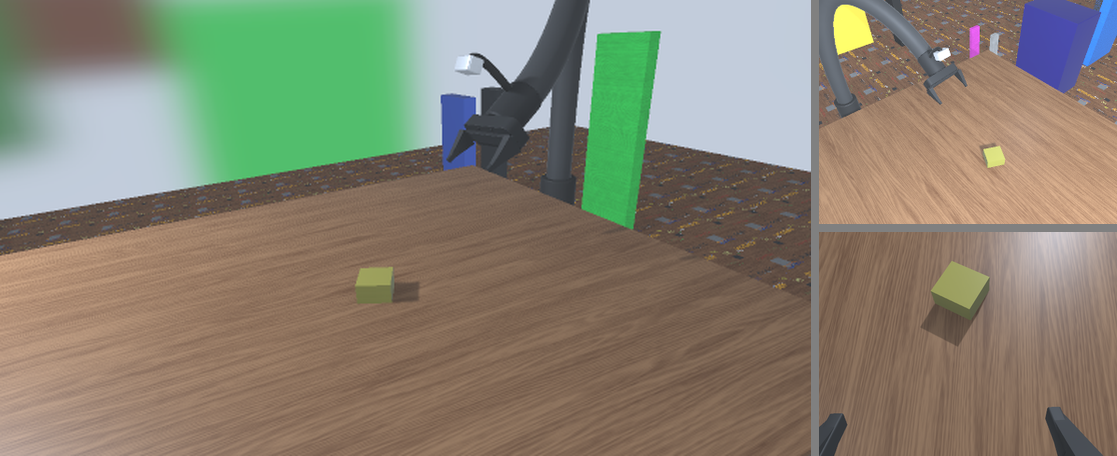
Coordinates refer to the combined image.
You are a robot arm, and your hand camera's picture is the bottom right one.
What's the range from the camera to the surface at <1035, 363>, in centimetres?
Approximately 33.1 centimetres.
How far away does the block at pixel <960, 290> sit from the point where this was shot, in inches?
Approximately 13.4 inches.
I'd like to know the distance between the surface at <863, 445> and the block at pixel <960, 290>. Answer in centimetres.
Approximately 22.7 centimetres.
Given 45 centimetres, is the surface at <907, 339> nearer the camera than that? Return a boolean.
True
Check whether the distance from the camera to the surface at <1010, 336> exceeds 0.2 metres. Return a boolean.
True
